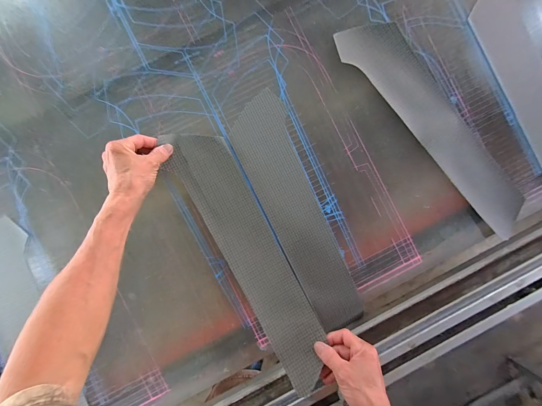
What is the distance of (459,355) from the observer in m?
1.177

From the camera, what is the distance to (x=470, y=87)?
17.25 inches

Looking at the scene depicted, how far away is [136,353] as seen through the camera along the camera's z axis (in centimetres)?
40.6

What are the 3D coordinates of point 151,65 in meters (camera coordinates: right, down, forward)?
(-0.214, -0.247, 0.419)

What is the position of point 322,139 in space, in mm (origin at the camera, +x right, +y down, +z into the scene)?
(95, -117, 429)

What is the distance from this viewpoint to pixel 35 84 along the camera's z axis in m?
0.406

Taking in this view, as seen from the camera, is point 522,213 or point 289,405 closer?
point 289,405

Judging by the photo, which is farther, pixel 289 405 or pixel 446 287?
pixel 446 287

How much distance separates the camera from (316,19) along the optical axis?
17.02 inches

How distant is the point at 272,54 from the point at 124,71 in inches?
10.44

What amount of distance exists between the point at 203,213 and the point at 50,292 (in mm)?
213

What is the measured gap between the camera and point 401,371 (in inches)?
15.83

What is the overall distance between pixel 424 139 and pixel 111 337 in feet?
2.173

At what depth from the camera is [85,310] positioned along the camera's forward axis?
0.889 feet

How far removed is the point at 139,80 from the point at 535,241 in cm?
78.7

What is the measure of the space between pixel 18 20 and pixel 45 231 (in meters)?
0.367

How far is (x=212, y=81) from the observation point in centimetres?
42.0

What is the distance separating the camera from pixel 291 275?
41.5 centimetres

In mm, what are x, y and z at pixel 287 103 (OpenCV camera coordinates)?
(31, -180, 425)

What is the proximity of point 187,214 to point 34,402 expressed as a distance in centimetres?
26.8
